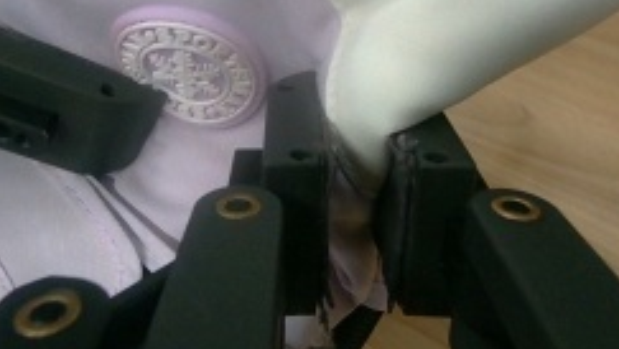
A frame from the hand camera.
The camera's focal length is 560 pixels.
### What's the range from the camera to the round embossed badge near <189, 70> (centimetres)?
The round embossed badge near <189, 70> sits about 9.5 cm away.

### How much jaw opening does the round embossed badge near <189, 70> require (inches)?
It measures about 0.6 in.

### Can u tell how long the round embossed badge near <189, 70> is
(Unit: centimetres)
2.7 cm end to end.

